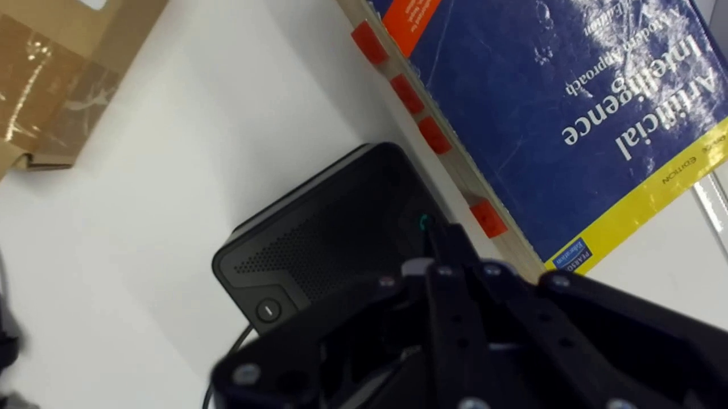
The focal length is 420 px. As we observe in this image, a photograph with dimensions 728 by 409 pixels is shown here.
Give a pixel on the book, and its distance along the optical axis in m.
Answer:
[511,113], 0.260 m

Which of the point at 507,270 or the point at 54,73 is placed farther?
the point at 54,73

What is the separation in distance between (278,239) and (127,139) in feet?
0.438

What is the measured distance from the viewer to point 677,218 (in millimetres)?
333

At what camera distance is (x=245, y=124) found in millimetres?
280

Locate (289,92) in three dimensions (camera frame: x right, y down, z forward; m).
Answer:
(-0.052, -0.077, 0.282)

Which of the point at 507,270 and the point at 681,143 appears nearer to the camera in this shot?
the point at 507,270

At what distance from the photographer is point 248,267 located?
21.9 centimetres

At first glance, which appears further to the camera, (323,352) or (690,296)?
(690,296)

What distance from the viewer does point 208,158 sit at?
0.913 ft

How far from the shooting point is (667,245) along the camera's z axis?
33.4cm

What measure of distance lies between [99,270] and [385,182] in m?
0.199

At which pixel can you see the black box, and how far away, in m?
(341, 228), 0.224 m

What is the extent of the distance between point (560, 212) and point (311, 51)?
0.196 meters

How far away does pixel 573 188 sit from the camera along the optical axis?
270 millimetres

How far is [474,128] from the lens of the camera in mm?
257

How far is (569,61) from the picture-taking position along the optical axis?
0.262m

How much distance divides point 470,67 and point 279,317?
18.3 cm

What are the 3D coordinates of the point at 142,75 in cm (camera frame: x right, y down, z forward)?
(-14.4, -8.4, 26.8)
